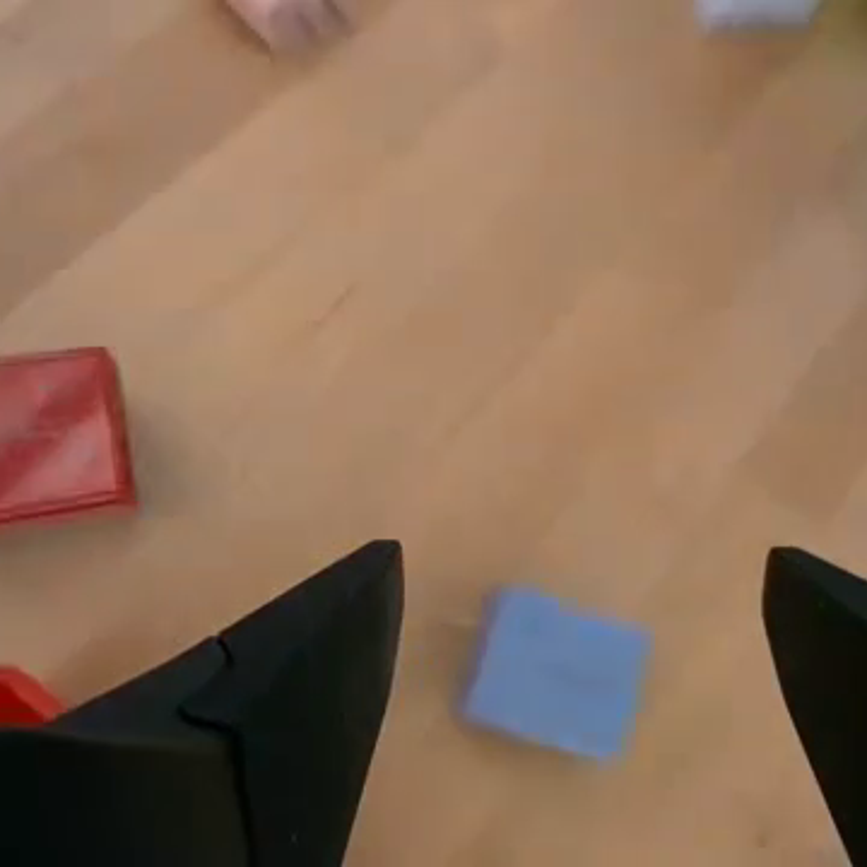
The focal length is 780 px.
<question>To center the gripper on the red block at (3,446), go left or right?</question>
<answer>Left</answer>
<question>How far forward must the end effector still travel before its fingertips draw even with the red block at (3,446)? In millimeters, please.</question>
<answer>93 millimeters</answer>
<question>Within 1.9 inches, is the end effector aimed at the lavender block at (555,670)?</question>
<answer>No</answer>
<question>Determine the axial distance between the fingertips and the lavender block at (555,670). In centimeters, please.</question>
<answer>12.1 centimeters</answer>
